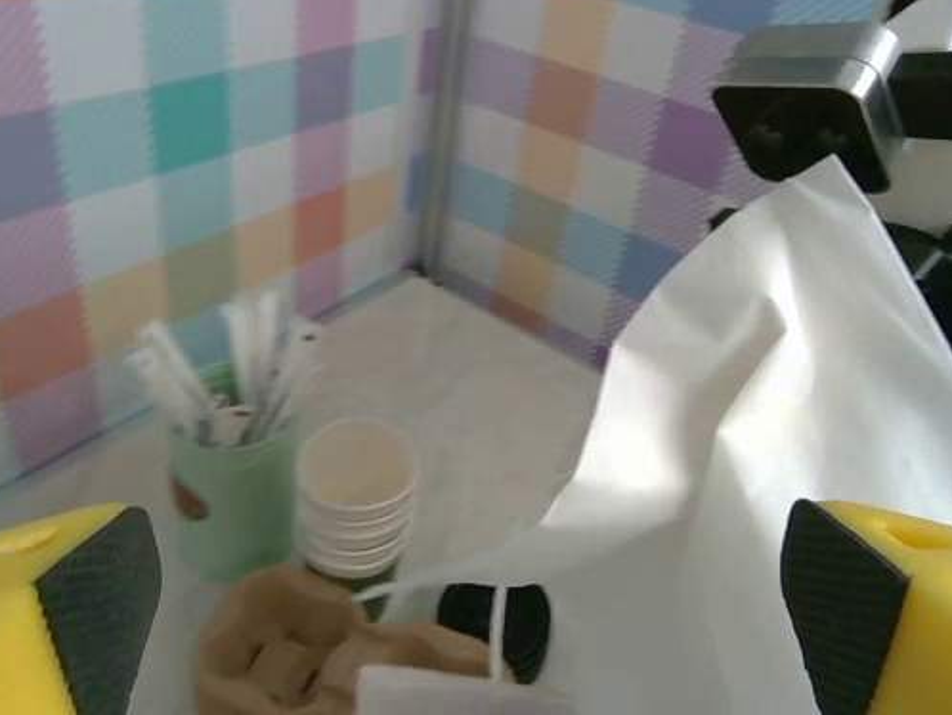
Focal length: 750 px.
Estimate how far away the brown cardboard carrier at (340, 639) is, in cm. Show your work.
Real span ≈ 18.8 cm
Edge pixels: (199, 639), (475, 639)
Span in the image = 475 - 199 = 276 px
Depth = focal length · real span / span in the image = 750 · 18.8 / 276 = 51.1 cm
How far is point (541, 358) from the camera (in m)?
0.961
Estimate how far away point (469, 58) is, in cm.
99.6
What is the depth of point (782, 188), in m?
0.191
